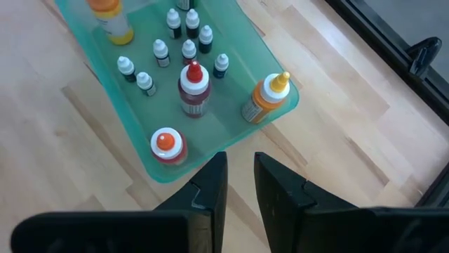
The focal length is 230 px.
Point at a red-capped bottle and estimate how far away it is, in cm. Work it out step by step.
Position in the image: (193, 84)
Edges: (178, 89), (210, 89)
Apparent size = 210 − 178 = 32 px
Actual size ≈ 3.1 cm
Depth = focal length × actual size / apparent size = 230 × 3.1 / 32 = 22.3 cm
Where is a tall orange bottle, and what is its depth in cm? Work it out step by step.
Position in the image: (270, 92)
Edges: (255, 88), (281, 105)
Apparent size = √((281 − 255)² + (105 − 88)²) = 31 px
Actual size ≈ 3.3 cm
Depth = focal length × actual size / apparent size = 230 × 3.3 / 31 = 24.5 cm
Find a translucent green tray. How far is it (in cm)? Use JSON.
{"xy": [147, 113], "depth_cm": 30.1}
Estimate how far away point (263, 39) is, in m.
0.35
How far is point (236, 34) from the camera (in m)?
0.34
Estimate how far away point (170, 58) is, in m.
0.32
